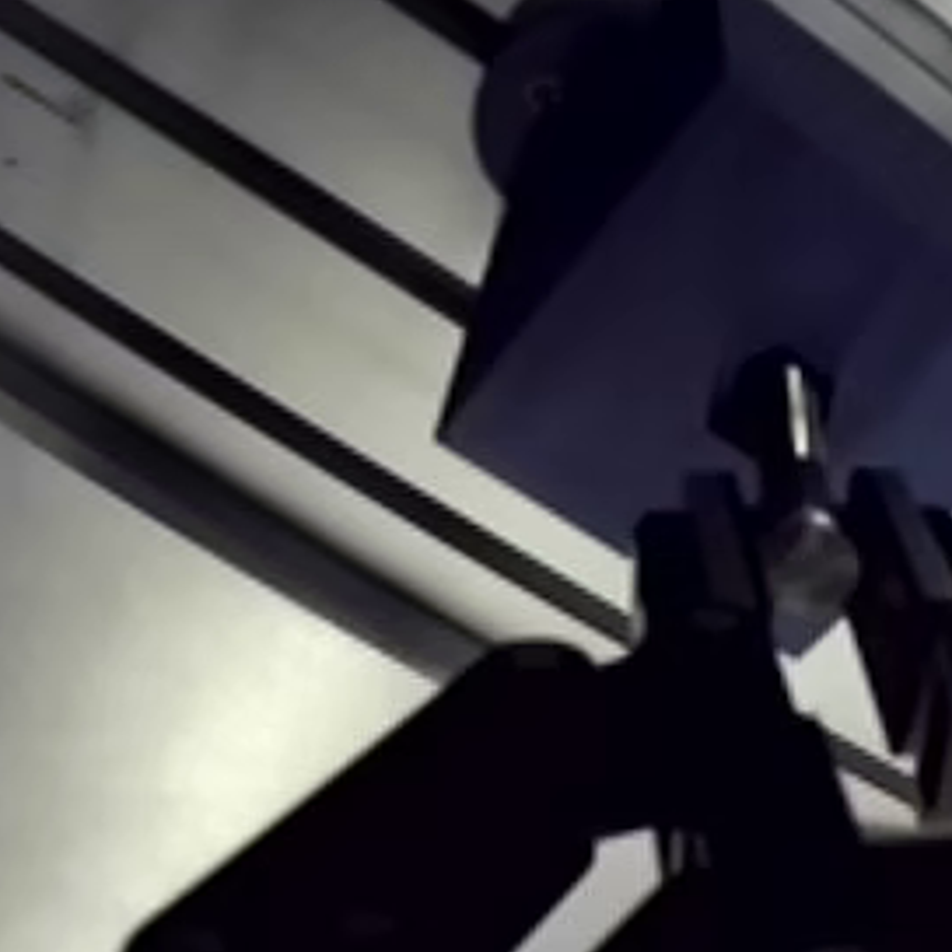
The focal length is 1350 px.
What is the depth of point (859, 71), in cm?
23.8
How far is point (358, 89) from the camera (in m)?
0.254
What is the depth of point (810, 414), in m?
0.193
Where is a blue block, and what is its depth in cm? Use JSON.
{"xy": [747, 215], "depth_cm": 18.6}
